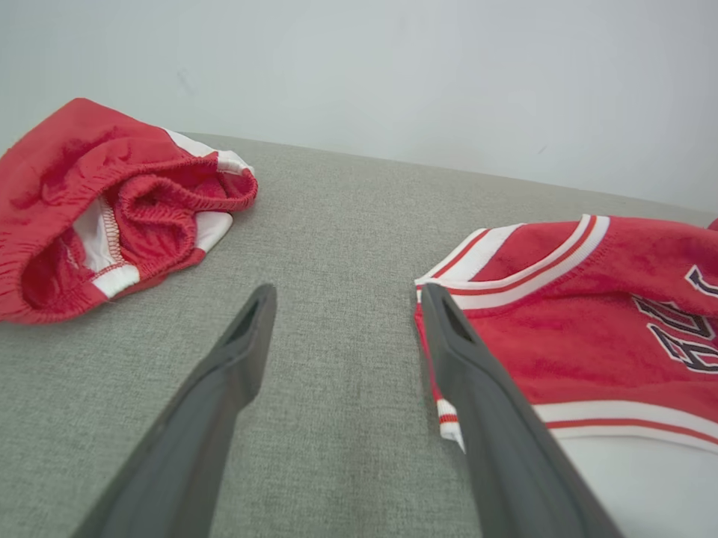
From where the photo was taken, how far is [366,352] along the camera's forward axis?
0.580 feet

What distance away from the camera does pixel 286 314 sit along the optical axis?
0.613 ft

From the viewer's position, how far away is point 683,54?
1.579 ft

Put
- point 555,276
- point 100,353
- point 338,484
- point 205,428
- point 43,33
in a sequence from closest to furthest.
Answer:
point 205,428, point 338,484, point 100,353, point 555,276, point 43,33

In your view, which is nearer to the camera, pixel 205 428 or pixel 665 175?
pixel 205 428

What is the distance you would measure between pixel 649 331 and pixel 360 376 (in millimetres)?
165

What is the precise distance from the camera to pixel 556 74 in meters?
0.499

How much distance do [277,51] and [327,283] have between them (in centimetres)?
41.8

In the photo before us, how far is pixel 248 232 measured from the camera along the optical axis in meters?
0.235

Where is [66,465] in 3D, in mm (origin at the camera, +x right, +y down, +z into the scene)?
(-107, 72, 126)

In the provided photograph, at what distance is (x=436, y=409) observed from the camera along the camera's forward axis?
0.161 metres

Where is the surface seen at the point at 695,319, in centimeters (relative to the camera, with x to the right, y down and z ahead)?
(20.3, 3.1, 22.1)

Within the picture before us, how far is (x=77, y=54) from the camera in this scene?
1.544ft

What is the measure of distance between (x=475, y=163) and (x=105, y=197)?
51.6 centimetres

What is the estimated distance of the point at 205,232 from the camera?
21.7cm

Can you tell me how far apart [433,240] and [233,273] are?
0.135 metres

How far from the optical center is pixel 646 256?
0.673 feet

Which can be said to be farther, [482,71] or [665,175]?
[665,175]

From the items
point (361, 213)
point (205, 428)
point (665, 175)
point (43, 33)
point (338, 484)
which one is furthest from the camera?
point (665, 175)

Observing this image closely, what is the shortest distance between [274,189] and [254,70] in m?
0.308

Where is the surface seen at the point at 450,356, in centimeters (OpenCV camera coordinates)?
(1.9, 1.9, 7.9)

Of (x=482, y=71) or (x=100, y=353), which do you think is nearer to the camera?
(x=100, y=353)

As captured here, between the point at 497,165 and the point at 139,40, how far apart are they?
1.810 feet
